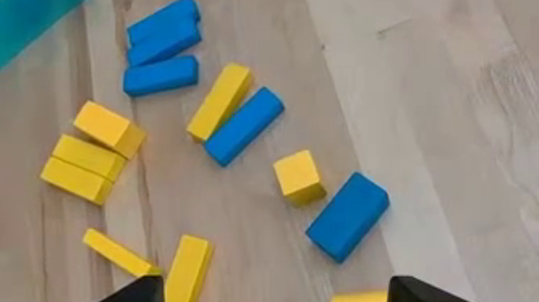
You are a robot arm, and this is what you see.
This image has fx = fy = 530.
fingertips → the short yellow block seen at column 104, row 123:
41.4 cm
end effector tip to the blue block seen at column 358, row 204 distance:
28.3 cm
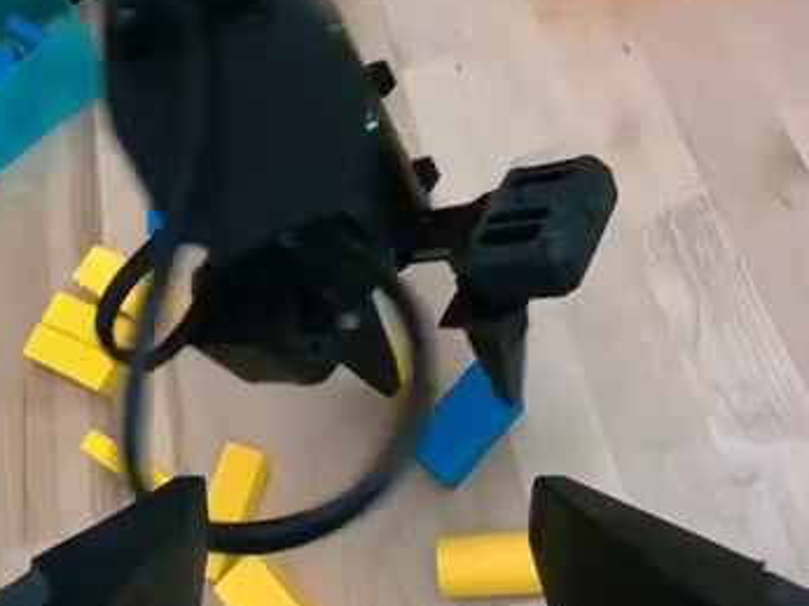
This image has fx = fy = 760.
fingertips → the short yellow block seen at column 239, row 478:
32.6 cm
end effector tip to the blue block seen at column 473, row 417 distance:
28.4 cm
